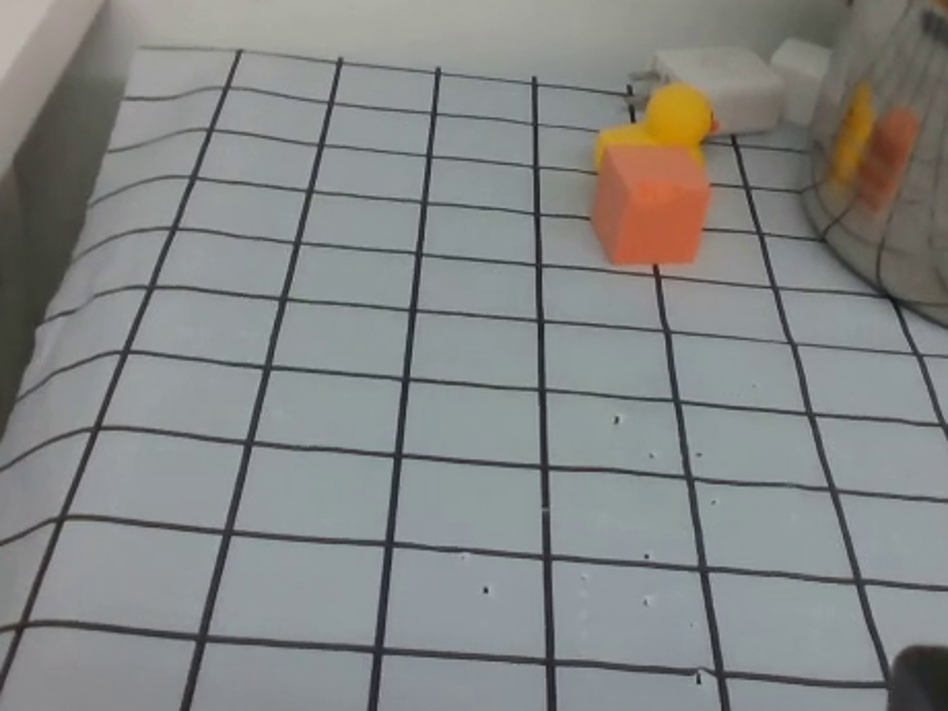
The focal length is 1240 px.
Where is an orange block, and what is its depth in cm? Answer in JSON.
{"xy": [652, 198], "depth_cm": 48.5}
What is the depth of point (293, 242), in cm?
49.1
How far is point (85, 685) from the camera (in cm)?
32.0
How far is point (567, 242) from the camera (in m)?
0.515
